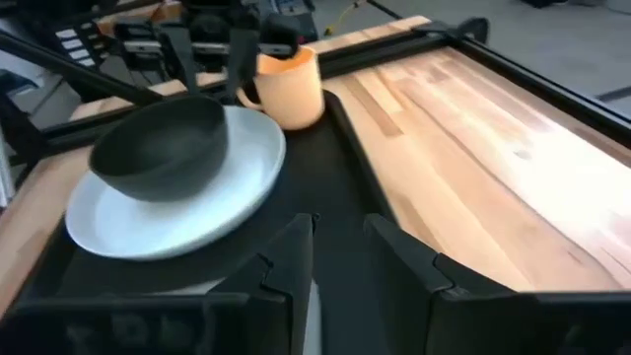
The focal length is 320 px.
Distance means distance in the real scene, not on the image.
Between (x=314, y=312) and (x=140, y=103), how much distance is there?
0.446m

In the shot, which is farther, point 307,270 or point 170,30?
point 170,30

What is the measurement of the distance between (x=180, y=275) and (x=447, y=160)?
0.988 feet

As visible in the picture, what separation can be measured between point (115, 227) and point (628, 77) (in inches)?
101.57

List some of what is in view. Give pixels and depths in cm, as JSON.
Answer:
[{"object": "pale orange cup", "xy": [288, 87], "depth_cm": 39.5}]

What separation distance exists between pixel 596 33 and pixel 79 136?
309.7 cm

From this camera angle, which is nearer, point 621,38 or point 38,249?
point 38,249

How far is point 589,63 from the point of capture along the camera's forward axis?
78.64 inches

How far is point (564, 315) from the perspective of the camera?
0.035 m

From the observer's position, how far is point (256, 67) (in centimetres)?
33.9

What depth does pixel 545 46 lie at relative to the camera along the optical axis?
223.7cm

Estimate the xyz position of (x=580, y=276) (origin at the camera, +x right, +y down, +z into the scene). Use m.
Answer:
(0.206, 0.078, 0.244)

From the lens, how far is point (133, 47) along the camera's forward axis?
0.332 m

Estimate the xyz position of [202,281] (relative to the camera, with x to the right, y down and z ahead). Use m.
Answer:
(-0.100, 0.097, 0.291)

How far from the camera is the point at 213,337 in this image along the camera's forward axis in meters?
0.034

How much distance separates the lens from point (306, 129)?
0.447 m

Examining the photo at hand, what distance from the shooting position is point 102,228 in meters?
0.351

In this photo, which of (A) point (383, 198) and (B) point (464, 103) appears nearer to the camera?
(A) point (383, 198)
